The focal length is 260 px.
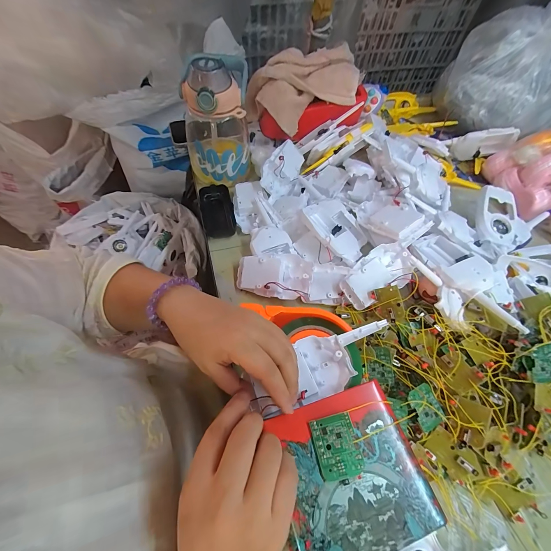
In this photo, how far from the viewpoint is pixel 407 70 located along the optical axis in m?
1.132

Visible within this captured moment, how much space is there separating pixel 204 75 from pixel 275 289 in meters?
0.315

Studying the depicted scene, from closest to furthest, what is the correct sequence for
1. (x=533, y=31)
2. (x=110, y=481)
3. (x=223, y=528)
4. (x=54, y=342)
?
(x=223, y=528)
(x=110, y=481)
(x=54, y=342)
(x=533, y=31)

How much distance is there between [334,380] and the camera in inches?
10.58

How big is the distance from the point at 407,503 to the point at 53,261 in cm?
39.7

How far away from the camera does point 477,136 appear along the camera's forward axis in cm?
51.0

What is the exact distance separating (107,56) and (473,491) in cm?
94.0

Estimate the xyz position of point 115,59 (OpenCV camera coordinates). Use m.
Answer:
(-0.342, -0.463, 0.557)

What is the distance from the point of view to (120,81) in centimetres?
58.9

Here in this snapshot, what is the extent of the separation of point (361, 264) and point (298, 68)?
1.217 feet

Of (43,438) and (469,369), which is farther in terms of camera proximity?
(469,369)

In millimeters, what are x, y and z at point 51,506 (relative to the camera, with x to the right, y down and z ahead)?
(-146, 150, 169)

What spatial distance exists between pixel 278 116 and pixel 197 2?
0.336 meters

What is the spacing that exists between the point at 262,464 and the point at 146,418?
0.154 metres

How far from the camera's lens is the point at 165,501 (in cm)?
23.3

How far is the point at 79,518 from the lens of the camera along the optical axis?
7.06 inches

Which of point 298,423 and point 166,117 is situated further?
point 166,117

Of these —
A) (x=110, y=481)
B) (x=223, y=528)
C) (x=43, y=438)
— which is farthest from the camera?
(x=110, y=481)

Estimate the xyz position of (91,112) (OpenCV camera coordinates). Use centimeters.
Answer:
(-39.7, -35.2, 56.2)

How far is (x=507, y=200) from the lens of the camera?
1.387 feet

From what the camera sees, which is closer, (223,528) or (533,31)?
(223,528)

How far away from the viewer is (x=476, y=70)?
1.737ft

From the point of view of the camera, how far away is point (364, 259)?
0.371 metres
